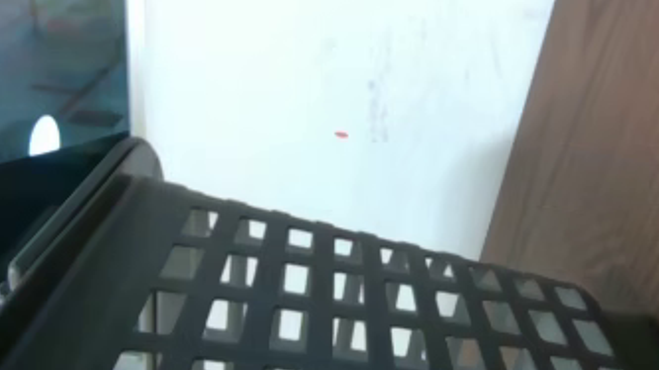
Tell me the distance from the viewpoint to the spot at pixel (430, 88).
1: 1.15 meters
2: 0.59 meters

2

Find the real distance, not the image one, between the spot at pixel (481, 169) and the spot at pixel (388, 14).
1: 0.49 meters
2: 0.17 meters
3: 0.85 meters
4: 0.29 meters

2

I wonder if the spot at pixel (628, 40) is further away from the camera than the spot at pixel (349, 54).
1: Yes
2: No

2

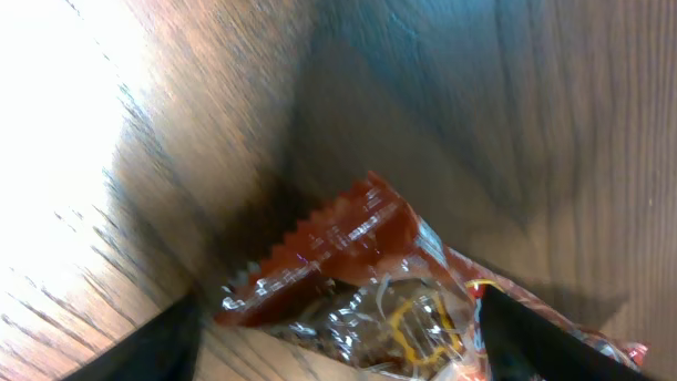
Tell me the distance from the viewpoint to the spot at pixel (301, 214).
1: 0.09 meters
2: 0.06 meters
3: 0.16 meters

1

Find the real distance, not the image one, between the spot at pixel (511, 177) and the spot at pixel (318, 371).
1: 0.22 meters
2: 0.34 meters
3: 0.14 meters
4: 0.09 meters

4

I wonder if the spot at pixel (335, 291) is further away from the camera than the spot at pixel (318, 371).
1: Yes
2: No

2

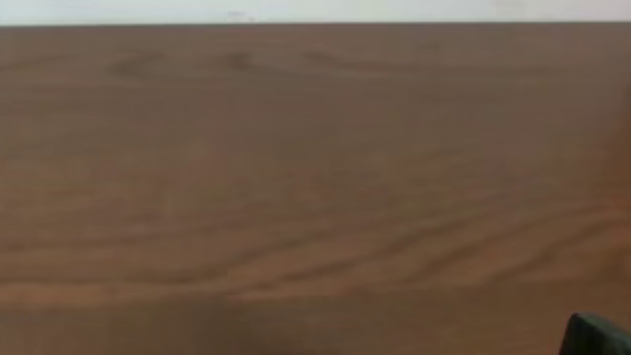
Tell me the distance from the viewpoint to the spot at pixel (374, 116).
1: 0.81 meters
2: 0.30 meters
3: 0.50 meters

3

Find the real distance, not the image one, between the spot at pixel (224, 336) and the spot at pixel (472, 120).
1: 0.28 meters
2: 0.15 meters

1

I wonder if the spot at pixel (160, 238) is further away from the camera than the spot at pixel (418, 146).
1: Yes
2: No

2

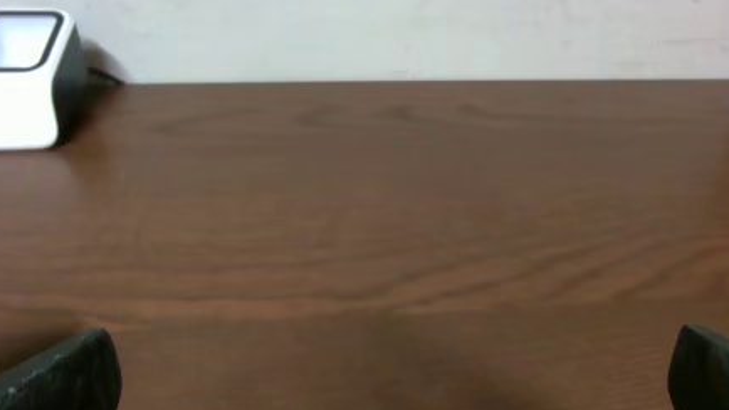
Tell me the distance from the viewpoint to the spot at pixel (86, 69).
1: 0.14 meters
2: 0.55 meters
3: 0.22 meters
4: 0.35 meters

2

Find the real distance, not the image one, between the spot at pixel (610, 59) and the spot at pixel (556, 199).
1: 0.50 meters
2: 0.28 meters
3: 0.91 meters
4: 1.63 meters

2

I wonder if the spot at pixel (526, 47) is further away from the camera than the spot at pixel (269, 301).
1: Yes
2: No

1

